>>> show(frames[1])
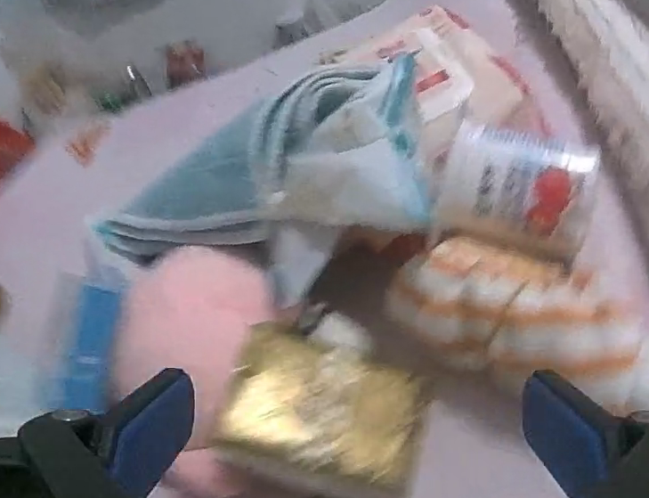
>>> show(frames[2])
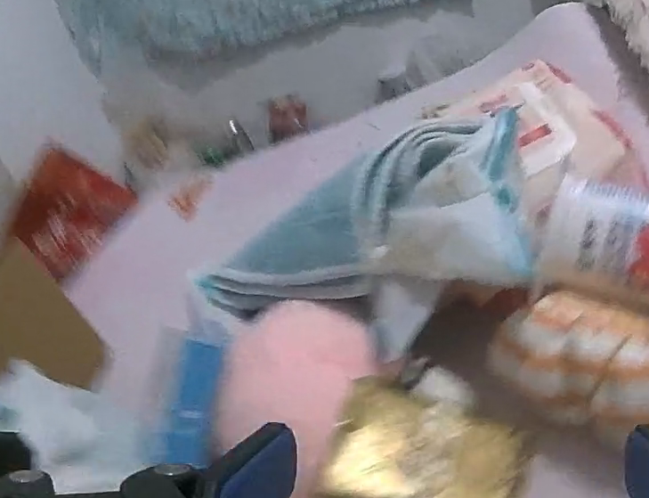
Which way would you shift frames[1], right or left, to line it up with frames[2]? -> Right
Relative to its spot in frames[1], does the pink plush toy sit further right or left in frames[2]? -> Right
